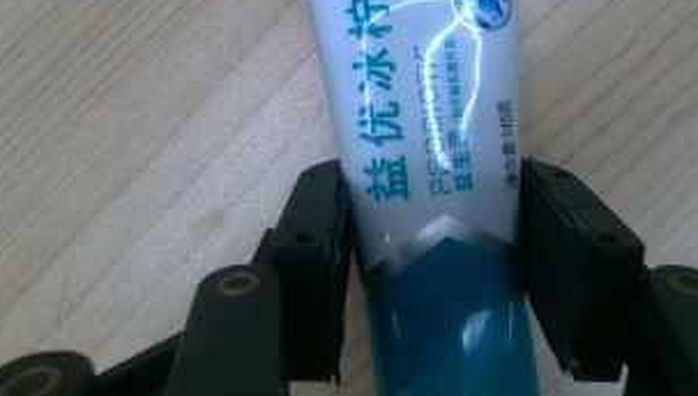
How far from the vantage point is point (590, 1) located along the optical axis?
0.101 m

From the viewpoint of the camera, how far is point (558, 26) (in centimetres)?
10.3

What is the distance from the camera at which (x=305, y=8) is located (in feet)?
0.355

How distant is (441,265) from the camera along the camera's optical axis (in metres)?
0.080

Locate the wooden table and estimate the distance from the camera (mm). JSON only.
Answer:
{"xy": [65, 70], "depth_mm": 117}

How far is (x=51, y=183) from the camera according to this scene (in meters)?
0.121

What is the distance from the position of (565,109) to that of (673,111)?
2.3cm

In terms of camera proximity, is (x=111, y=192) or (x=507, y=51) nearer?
(x=507, y=51)

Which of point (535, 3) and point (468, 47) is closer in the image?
point (468, 47)

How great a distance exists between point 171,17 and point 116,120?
0.088ft

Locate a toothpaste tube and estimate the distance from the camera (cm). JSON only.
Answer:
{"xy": [415, 93], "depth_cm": 7.9}

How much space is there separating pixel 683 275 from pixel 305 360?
0.177ft

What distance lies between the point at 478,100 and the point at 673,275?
0.038 meters

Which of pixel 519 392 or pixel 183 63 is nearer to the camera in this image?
pixel 519 392

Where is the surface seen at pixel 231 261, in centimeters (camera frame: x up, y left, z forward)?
(-1.5, 2.7, 11.9)

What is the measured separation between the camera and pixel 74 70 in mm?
116

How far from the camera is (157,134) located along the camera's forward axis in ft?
0.381

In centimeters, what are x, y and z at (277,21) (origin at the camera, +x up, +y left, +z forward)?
(3.9, 1.6, 10.9)

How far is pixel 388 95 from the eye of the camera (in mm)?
80
